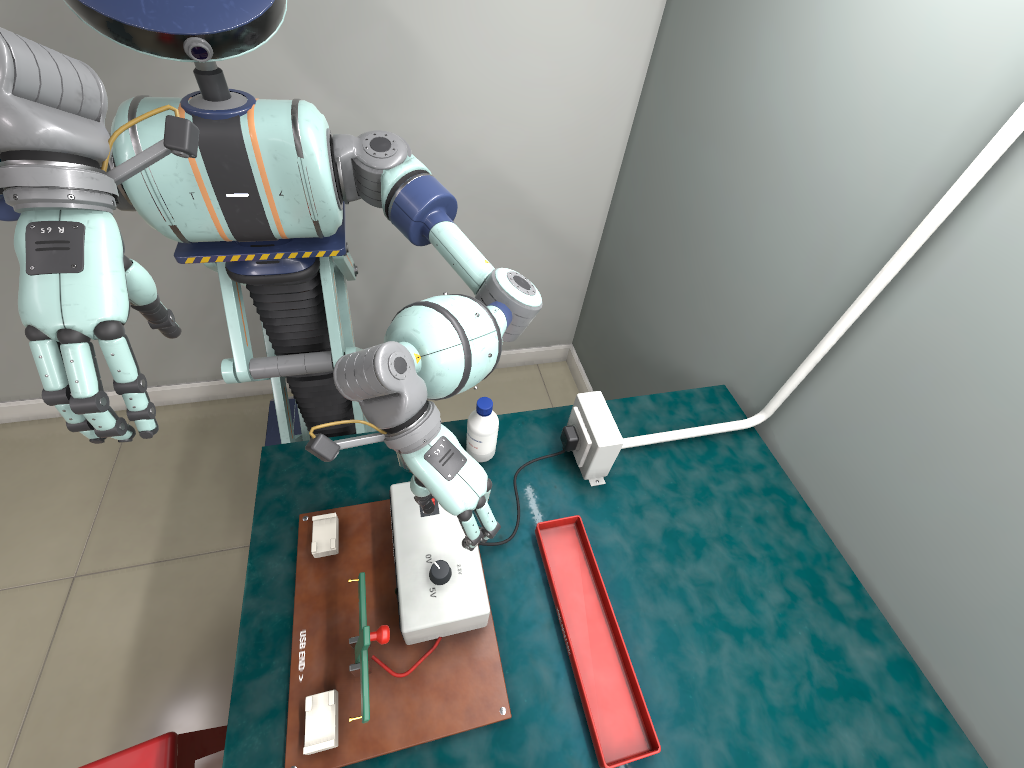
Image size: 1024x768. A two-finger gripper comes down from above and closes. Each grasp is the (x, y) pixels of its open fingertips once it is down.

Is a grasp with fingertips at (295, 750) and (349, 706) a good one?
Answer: Yes

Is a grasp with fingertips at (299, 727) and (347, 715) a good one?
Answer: Yes

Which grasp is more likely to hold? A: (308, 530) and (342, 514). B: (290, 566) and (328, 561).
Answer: A

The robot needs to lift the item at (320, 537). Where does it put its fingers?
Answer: [[307, 540], [344, 534]]

